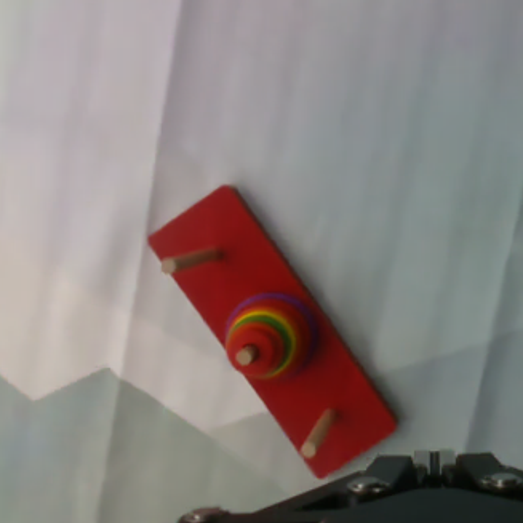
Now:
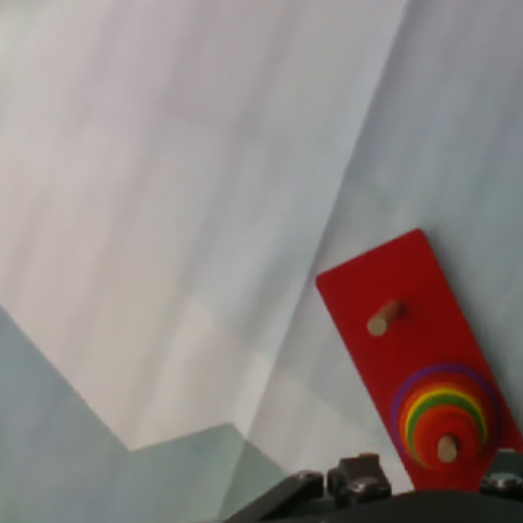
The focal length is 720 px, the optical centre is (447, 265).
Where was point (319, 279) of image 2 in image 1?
[150, 238]
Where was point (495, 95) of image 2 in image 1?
[272, 61]
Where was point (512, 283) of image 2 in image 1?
[315, 218]
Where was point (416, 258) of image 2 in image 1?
[228, 209]
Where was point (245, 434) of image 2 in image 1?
[119, 373]
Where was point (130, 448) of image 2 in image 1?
[32, 399]
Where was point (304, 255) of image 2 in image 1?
[138, 219]
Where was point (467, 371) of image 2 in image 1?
[283, 296]
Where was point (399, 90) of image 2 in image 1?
[191, 70]
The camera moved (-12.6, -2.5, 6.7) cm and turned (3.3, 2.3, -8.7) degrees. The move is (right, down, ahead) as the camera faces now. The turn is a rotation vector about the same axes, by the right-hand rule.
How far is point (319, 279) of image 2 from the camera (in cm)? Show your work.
Same point in image 1: (150, 238)
Lens distortion: small
Corrected for the turn = (150, 238) rotated by (-3.3, -2.3, 8.7) degrees = (121, 232)
Parallax in x = 121 - 319 = -198 px
Pixels from centre = 121 - 447 = -326 px
Depth = (focal length · move right - pixels from centre · move ahead) / parallax = (720 · (-12.6) - (-326) · 6.7) / (-198) = (-9072 - (-2184.2)) / (-198) = -6887.8 / (-198) = 34.8 cm
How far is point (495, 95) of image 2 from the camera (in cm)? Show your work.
Same point in image 1: (272, 61)
Lens distortion: small
Corrected for the turn = (272, 61) rotated by (-3.3, -2.3, 8.7) degrees = (274, 77)
Parallax in x = 274 - 495 = -221 px
Pixels from centre = 274 - 447 = -173 px
Depth = (focal length · move right - pixels from centre · move ahead) / parallax = (720 · (-12.6) - (-173) · 6.7) / (-221) = (-9072 - (-1159.1)) / (-221) = -7912.9 / (-221) = 35.8 cm
